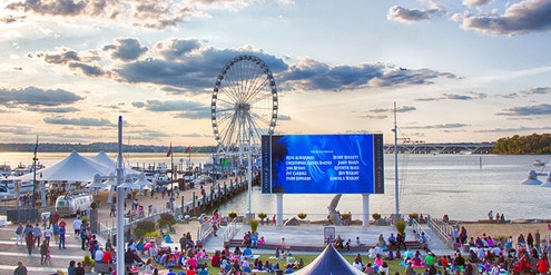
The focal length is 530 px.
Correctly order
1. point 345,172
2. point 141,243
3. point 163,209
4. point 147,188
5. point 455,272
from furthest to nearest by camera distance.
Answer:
point 147,188
point 163,209
point 345,172
point 141,243
point 455,272

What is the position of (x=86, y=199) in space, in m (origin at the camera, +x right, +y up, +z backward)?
(-12.86, -4.24, -35.17)

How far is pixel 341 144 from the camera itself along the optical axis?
31.4 m

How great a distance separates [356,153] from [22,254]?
61.4 feet

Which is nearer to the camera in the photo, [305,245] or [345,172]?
[305,245]

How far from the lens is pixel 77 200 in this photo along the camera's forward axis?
33.5m

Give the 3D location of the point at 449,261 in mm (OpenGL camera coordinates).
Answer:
(6705, -4786, -20636)

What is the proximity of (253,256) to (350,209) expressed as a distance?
36.8 meters

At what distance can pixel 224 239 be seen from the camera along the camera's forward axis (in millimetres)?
26954

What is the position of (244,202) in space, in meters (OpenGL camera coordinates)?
(-4.21, -8.69, -70.55)

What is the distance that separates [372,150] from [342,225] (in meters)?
5.16

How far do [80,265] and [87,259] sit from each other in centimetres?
127

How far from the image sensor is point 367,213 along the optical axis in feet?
105

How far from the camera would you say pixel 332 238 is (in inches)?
998

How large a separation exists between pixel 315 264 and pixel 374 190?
19.6 metres

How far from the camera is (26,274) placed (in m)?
15.1

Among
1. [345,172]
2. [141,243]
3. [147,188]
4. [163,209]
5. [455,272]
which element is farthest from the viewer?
[147,188]

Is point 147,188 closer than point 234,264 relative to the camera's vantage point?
No

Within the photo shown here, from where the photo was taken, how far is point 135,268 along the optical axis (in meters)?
18.3

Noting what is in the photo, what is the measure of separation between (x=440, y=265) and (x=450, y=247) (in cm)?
505

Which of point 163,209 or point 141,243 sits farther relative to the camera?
point 163,209

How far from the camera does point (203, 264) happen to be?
19.3m

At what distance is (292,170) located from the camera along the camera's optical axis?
1250 inches
